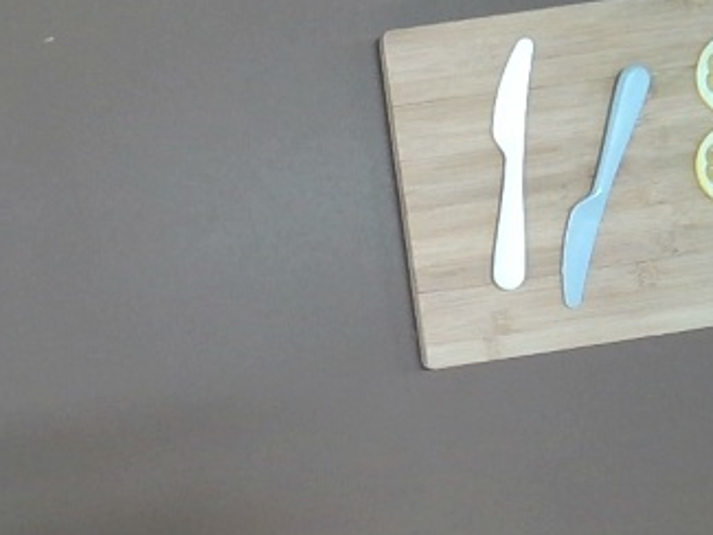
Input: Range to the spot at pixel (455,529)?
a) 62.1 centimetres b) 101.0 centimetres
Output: a
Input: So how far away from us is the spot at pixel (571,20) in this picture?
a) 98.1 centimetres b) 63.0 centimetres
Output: b
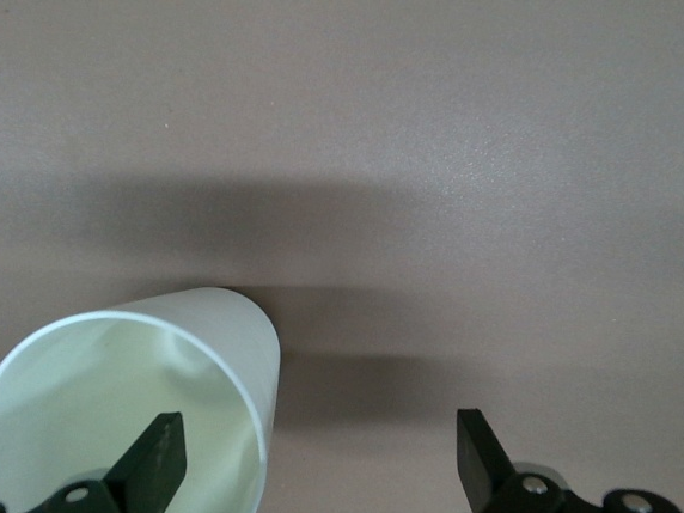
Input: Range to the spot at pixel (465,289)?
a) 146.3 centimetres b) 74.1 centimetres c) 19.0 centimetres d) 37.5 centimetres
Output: c
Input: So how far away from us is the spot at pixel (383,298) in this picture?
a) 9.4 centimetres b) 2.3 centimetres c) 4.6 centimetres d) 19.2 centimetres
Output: d
